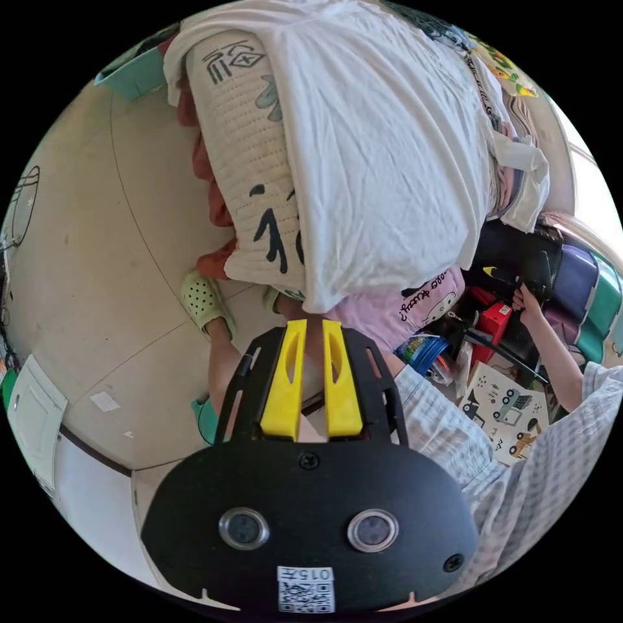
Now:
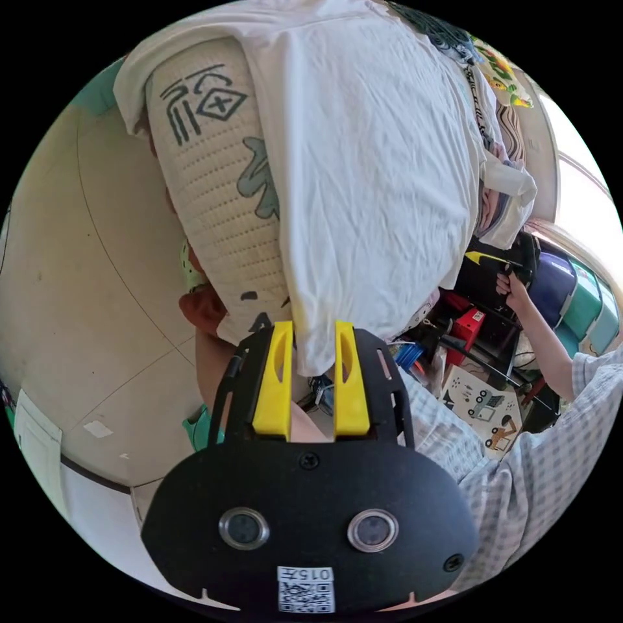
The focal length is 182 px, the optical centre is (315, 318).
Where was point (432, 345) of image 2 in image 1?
[458, 340]
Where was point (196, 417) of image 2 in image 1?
[204, 398]
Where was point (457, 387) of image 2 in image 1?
[483, 386]
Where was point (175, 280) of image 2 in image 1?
[196, 247]
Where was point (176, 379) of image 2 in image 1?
[187, 354]
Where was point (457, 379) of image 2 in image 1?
[483, 377]
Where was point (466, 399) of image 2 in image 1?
[492, 400]
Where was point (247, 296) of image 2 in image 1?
[255, 191]
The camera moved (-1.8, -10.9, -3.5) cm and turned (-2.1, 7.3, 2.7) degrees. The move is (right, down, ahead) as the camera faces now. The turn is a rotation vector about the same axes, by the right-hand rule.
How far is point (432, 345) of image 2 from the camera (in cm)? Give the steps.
In image 1: (458, 340)
Lens distortion: too large to triangulate
Depth ≈ 93.1 cm
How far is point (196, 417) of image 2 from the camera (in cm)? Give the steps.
In image 1: (204, 398)
Lens distortion: too large to triangulate
Depth ≈ 78.9 cm
